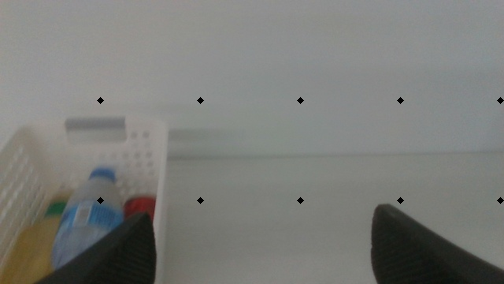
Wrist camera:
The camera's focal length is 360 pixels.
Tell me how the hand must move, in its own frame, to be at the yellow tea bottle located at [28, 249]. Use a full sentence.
The fingertips will meet the yellow tea bottle located at [28, 249] after a gripper-frame move of 11 inches to the left, 8 inches down and 10 inches forward.
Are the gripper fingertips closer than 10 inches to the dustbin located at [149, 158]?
No
